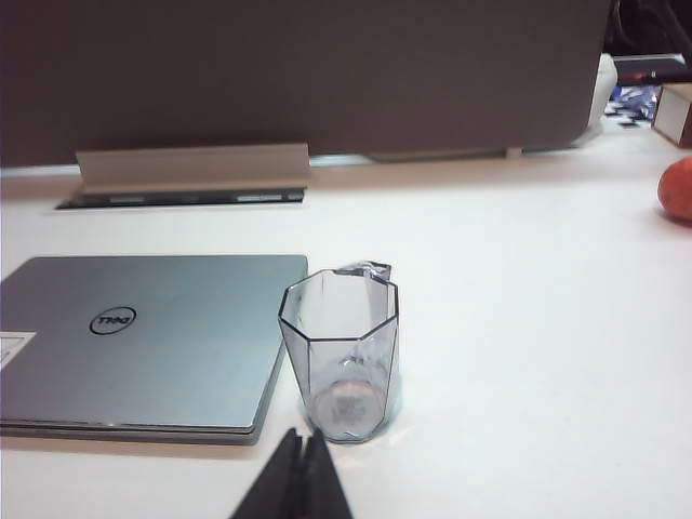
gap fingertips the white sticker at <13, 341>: 44.8 centimeters
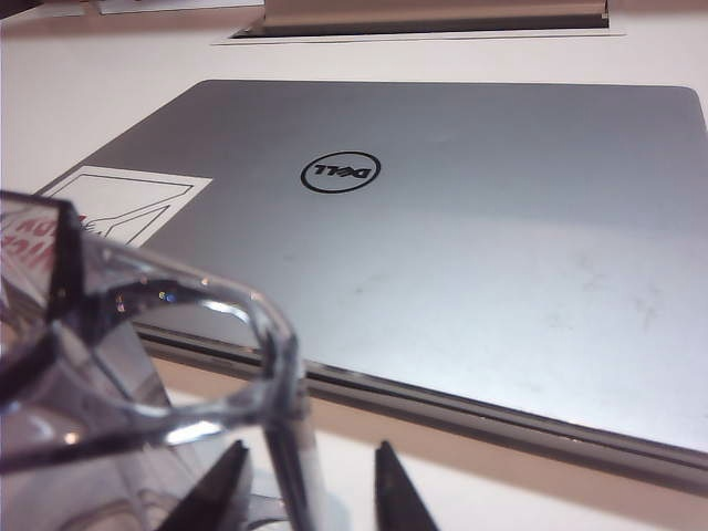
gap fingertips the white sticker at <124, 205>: 19.8 centimeters
